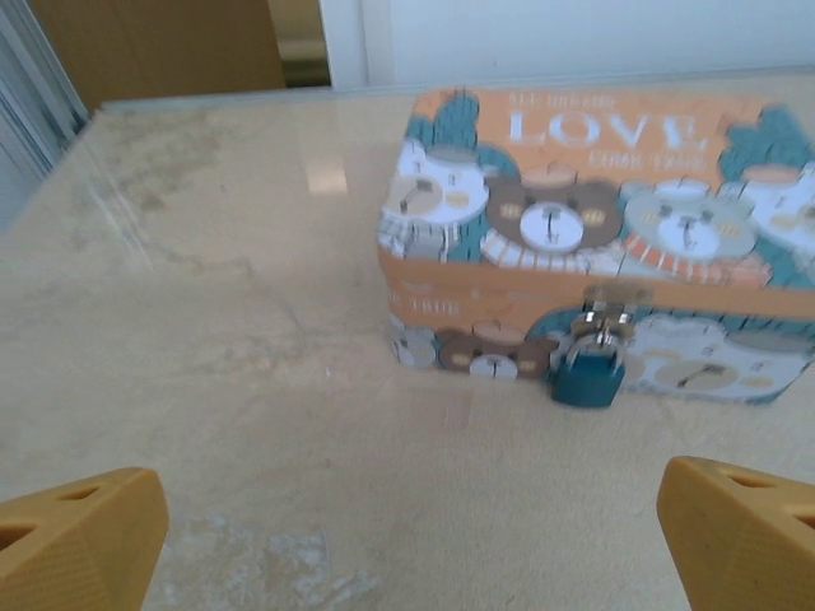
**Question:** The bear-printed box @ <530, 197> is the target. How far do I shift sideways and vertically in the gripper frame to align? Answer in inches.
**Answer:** 1.9 inches right / 0.9 inches up

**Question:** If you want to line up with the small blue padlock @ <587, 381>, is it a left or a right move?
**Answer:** right

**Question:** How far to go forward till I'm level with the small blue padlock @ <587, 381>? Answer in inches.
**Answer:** approximately 3.8 inches

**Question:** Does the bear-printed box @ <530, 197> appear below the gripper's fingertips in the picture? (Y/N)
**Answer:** N

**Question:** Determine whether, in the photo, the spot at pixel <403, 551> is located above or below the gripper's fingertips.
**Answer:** below

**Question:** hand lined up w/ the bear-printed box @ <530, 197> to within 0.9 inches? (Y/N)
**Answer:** N

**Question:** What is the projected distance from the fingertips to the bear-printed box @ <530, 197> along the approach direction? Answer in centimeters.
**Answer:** approximately 12.2 centimeters

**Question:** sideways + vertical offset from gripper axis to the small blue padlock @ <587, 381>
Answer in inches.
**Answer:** 2.9 inches right / 1.7 inches down

